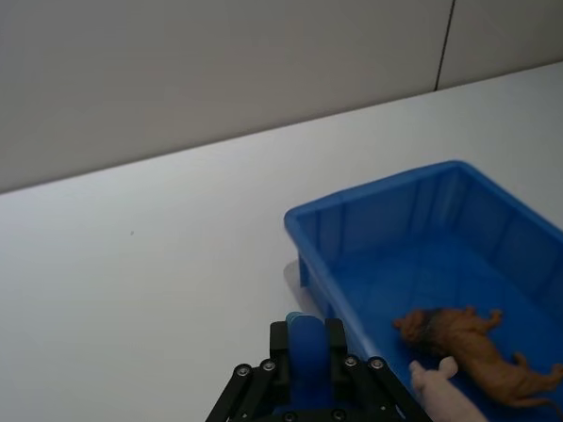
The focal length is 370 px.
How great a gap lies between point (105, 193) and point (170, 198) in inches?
3.01

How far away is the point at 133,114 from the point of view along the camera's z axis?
1.419 feet

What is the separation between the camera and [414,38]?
521 millimetres

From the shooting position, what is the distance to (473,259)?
12.70 inches

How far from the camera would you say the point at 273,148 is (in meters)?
0.481

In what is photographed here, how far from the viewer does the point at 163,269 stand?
0.332 metres

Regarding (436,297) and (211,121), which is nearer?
(436,297)

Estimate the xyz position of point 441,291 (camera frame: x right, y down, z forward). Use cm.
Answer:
(13.0, 6.6, 30.0)

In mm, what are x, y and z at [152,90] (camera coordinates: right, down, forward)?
(-148, -138, 425)

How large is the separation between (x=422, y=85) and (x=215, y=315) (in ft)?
1.589

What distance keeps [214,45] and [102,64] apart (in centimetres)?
12.2

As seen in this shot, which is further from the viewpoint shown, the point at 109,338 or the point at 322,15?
the point at 322,15

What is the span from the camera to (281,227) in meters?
0.369

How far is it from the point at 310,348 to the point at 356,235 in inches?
6.51

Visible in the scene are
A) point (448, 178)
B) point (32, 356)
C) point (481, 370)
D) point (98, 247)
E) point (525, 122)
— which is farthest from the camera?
point (525, 122)

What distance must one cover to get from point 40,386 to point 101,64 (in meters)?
0.306

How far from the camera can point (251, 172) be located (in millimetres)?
442

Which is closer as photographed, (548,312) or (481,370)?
(481,370)

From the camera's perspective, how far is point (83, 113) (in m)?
0.410

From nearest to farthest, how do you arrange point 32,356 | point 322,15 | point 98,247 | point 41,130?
point 32,356 < point 98,247 < point 41,130 < point 322,15

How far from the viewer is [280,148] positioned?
481 millimetres

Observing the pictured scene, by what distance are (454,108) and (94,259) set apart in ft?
1.696

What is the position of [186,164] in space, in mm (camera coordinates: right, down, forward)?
(-117, -58, 460)
